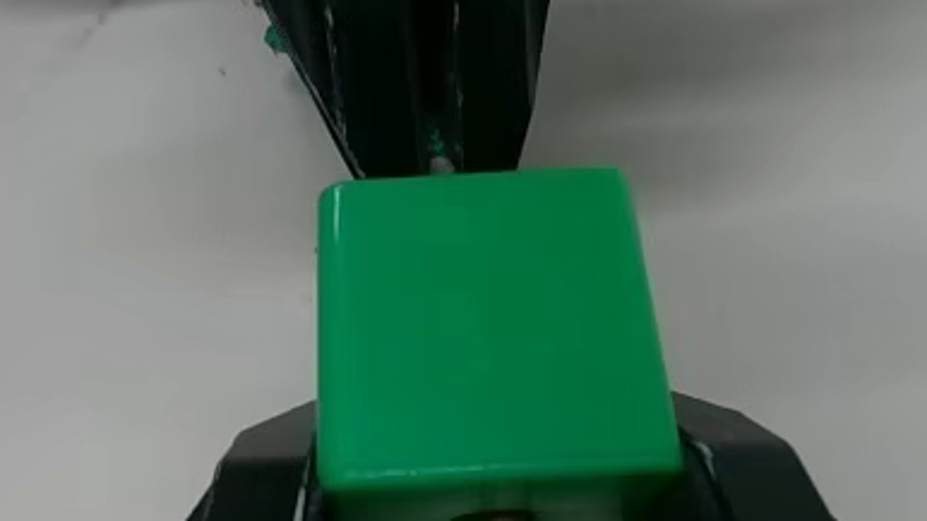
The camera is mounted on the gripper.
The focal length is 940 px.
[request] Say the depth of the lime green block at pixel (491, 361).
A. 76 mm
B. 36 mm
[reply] A
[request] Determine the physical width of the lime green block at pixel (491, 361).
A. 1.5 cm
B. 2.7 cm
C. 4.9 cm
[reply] B
